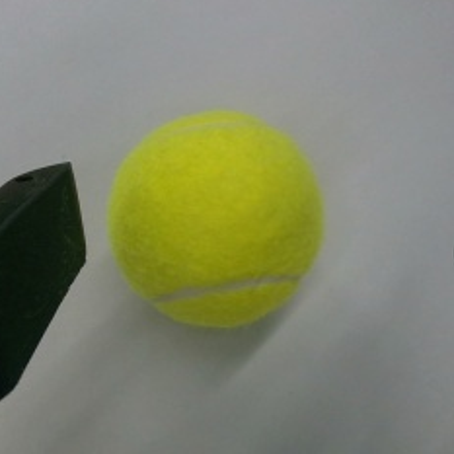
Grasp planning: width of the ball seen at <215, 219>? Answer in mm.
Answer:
about 61 millimeters
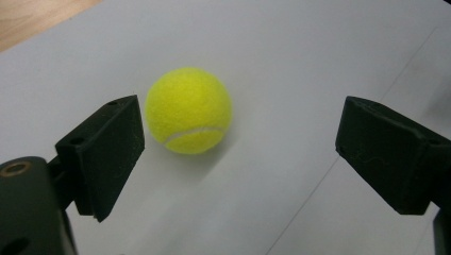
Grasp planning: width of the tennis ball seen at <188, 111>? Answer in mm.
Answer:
about 62 millimeters
